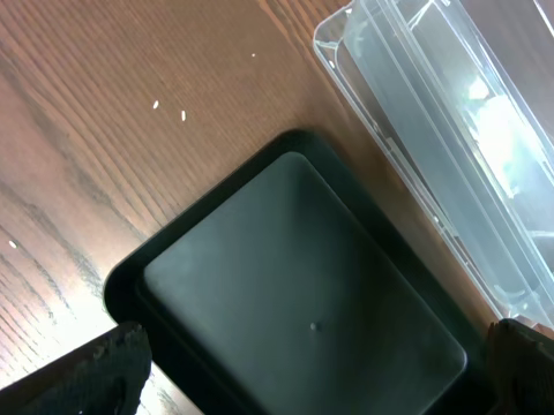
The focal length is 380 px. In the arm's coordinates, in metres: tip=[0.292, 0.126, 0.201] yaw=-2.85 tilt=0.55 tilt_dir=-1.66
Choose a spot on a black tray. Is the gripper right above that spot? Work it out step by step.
Black tray: at (302, 321)
Where the gripper would land: (255, 264)
Offset right in the picture ≈ 0.038 m
Offset up in the picture ≈ -0.046 m
Picture right, in the arm's axes = (cos(yaw), sin(yaw)) = (cos(-2.85), sin(-2.85)) = (-0.958, -0.287)
Picture up, in the arm's axes = (-sin(yaw), cos(yaw)) = (0.287, -0.958)
Move = offset right * picture right + offset up * picture up = 0.038 * (-0.958, -0.287) + (-0.046) * (0.287, -0.958) = (-0.050, 0.033) m
New position = tip + move = (0.292, 0.126) + (-0.050, 0.033) = (0.242, 0.159) m
Distance to move = sqrt((-0.050)^2 + 0.033^2) = 0.060 m
Lined up (within 0.02 m)? 0.060 >= 0.02, so no
